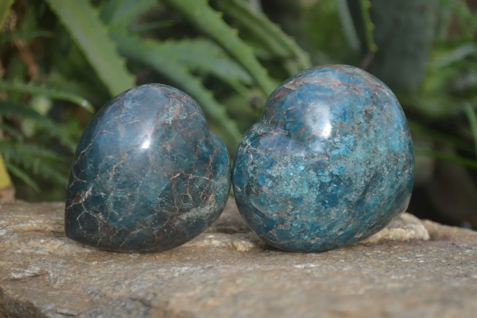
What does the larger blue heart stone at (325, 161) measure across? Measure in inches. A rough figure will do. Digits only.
3
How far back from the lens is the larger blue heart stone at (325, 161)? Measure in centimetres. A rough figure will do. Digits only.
30
